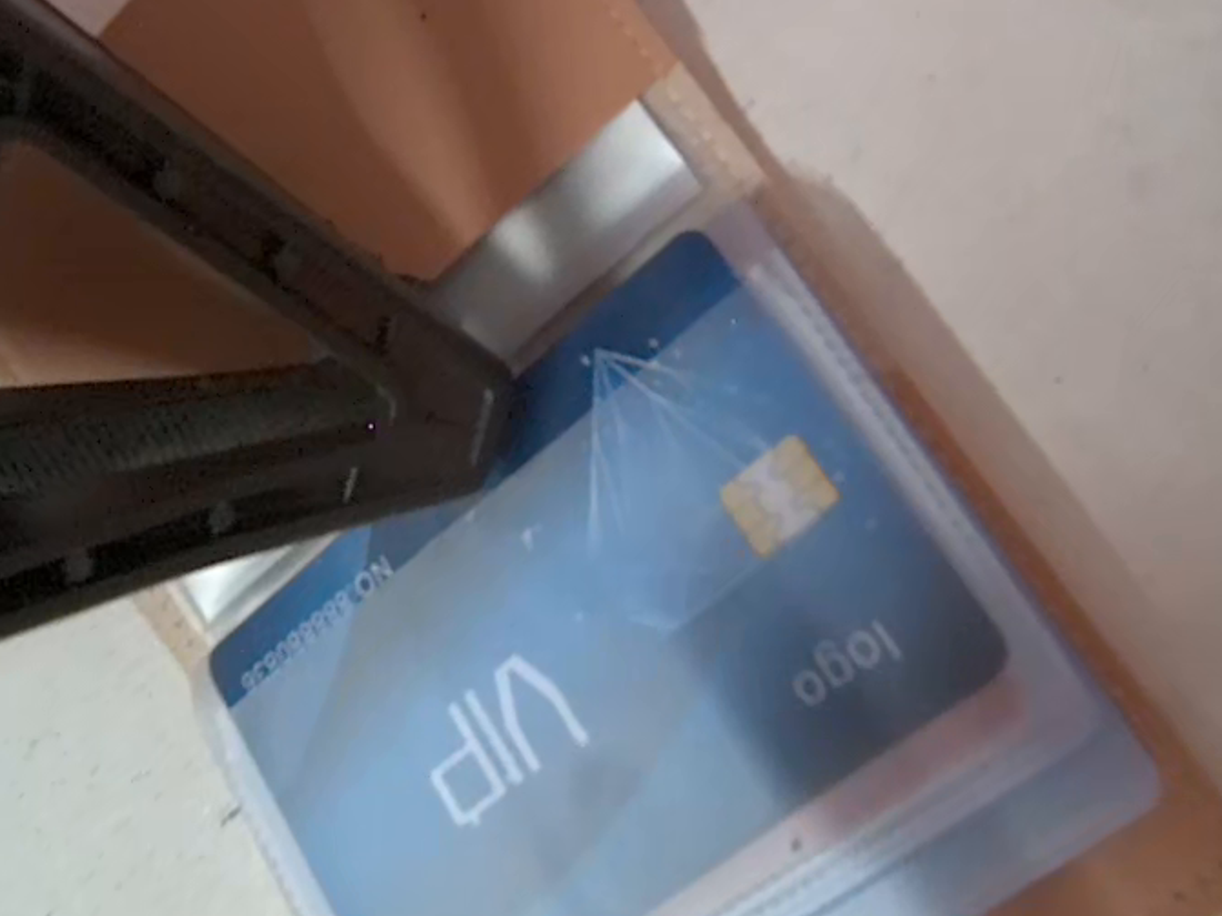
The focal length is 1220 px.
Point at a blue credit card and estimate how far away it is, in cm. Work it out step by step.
Pixel: (570, 676)
Endpoints: (292, 831), (866, 439)
Span in pixels = √((866 - 292)² + (831 - 439)²) = 695 px
True span ≈ 8.5 cm
Distance from the camera = focal length · true span / span in pixels = 1220 · 8.5 / 695 = 14.9 cm
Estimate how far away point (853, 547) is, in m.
0.129
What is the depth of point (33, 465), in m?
0.127
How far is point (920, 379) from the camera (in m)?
0.137
